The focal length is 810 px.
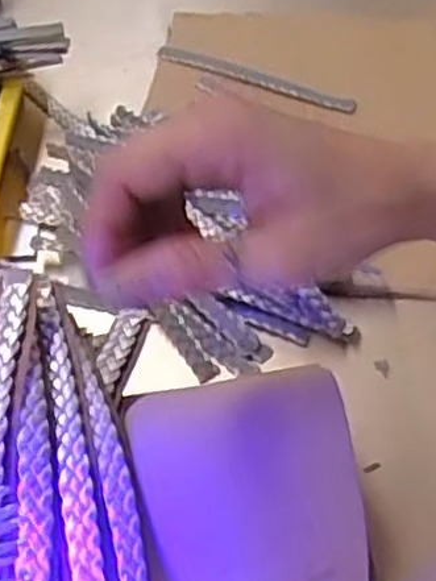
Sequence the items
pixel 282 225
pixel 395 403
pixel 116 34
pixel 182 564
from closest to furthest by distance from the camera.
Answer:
pixel 282 225 → pixel 182 564 → pixel 395 403 → pixel 116 34

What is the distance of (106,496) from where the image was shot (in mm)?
327

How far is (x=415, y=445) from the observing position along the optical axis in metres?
0.458

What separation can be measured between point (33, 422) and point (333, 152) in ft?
0.516

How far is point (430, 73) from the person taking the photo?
24.85 inches

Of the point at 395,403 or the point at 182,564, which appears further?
the point at 395,403

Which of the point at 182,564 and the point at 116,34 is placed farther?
the point at 116,34

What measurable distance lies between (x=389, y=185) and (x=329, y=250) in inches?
1.28

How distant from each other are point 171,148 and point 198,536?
6.87 inches

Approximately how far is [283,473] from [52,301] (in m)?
0.132

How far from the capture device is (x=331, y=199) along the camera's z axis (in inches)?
10.67

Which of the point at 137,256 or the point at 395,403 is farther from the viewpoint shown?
the point at 395,403

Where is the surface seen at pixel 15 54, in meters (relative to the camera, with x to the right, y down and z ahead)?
(-0.148, -0.172, 0.614)

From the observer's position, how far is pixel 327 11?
72.0 cm

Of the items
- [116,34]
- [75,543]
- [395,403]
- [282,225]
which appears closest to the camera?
[282,225]

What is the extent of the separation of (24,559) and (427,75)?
1.586 feet

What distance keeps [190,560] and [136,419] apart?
0.215 feet

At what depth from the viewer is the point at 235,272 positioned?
271mm

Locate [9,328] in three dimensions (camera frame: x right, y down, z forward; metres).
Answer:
(-0.087, 0.016, 0.349)

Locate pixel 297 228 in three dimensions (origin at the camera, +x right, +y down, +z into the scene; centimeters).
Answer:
(2.7, -2.0, 27.1)

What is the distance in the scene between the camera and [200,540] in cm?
35.2

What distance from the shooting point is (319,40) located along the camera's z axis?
0.688 meters

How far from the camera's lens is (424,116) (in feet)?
1.963
